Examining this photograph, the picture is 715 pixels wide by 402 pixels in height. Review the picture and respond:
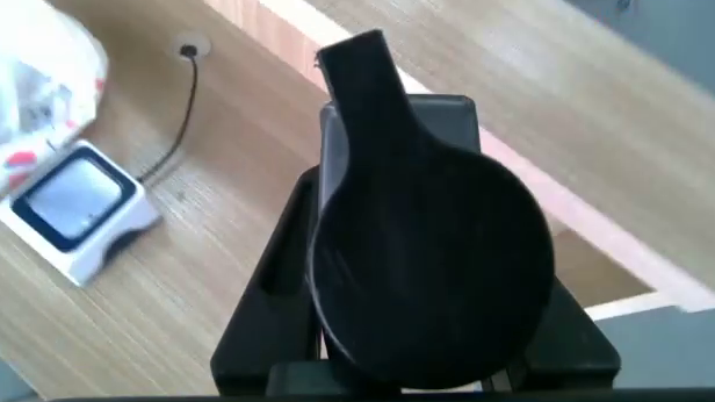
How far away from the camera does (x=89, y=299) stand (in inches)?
15.22

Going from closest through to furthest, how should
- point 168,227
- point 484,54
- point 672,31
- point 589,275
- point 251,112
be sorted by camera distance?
point 484,54, point 589,275, point 168,227, point 251,112, point 672,31

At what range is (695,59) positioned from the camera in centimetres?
217.9

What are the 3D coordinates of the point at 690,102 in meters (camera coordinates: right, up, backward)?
(0.292, 0.086, -0.333)

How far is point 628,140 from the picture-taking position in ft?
0.937

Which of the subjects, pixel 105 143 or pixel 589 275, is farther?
pixel 105 143

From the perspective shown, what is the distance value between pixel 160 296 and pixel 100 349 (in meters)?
0.070

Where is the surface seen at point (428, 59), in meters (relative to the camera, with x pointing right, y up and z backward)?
(0.051, 0.101, -0.269)

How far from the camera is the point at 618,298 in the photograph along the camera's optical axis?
0.982ft

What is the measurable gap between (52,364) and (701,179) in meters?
0.583

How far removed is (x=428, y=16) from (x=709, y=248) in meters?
0.254

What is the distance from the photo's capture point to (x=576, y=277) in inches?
14.38

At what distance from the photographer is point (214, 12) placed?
1.955ft

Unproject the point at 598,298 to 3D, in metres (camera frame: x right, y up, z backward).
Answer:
(0.202, -0.081, -0.319)

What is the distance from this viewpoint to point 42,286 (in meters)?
0.382

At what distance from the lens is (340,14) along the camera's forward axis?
268mm

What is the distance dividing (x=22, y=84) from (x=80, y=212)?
23.3 cm

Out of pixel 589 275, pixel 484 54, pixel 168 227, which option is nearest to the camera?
pixel 484 54

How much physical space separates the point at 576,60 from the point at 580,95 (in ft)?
0.139

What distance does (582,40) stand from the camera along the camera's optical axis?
1.099ft

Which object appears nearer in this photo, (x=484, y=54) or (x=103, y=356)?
(x=484, y=54)

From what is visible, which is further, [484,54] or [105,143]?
[105,143]

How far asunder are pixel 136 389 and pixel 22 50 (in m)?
0.366
